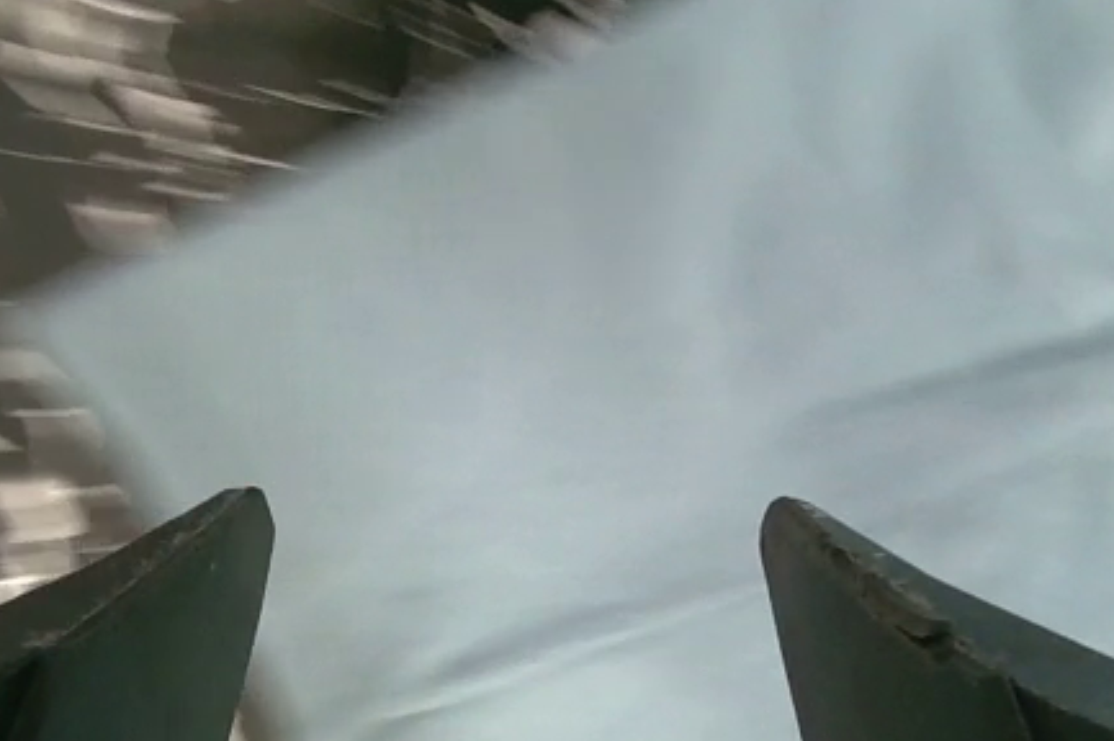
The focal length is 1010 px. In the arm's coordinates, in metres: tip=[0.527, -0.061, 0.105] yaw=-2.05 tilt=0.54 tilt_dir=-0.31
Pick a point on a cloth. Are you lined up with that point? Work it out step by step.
Cloth: pixel (930, 222)
Going straight down, the gripper lands at: (560, 336)
Gap right in the picture ~ 0.081 m
Gap up in the picture ~ 0.030 m
Picture right, in the arm's axes = (cos(yaw), sin(yaw)) = (cos(-2.05), sin(-2.05)) = (-0.461, -0.887)
Picture up, in the arm's axes = (-sin(yaw), cos(yaw)) = (0.887, -0.461)
Move = gap right * picture right + gap up * picture up = 0.081 * (-0.461, -0.887) + 0.030 * (0.887, -0.461) = (-0.011, -0.086) m
New position = tip + move = (0.527, -0.061) + (-0.011, -0.086) = (0.516, -0.147) m
Length of the move = sqrt((-0.011)**2 + (-0.086)**2) = 0.087 m
Lined up (within 0.02 m)? 0.087 >= 0.02, so no
